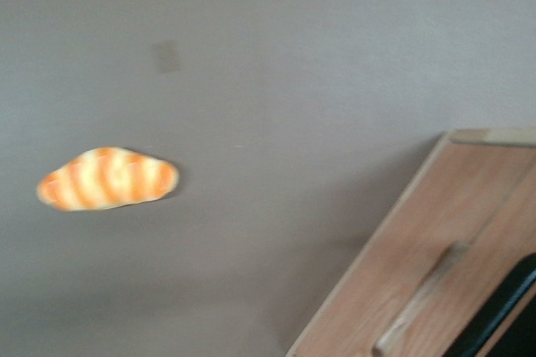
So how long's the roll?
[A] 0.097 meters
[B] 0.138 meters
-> B
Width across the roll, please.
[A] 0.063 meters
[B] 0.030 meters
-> A
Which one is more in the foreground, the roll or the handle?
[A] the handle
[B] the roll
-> A
